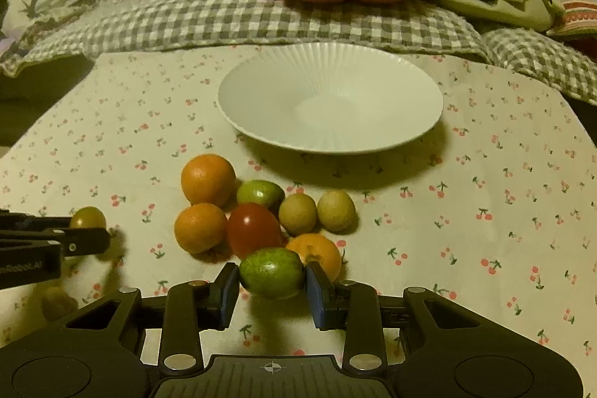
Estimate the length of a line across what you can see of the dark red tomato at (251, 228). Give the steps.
Physical size ≈ 3.3 cm
Edge pixels: (227, 236), (277, 220)
Size in the image = √((277 − 227)² + (236 − 220)²) = 52 px
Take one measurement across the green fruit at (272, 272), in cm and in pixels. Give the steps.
Physical size ≈ 2.2 cm
Edge pixels: (272, 247), (272, 299)
Size in the image = 299 − 247 = 52 px
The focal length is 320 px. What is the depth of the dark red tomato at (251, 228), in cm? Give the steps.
Depth = focal length × physical size / size in the image = 320 × 3.3 / 52 = 20.3 cm
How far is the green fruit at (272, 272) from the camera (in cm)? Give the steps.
Depth = focal length × physical size / size in the image = 320 × 2.2 / 52 = 13.5 cm
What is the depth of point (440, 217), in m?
0.211
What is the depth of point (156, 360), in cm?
14.7
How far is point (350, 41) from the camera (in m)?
0.404
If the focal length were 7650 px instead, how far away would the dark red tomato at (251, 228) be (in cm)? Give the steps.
Depth = focal length × physical size / size in the image = 7650 × 3.3 / 52 = 485.5 cm
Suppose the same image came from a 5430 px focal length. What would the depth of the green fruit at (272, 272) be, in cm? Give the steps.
Depth = focal length × physical size / size in the image = 5430 × 2.2 / 52 = 229.7 cm
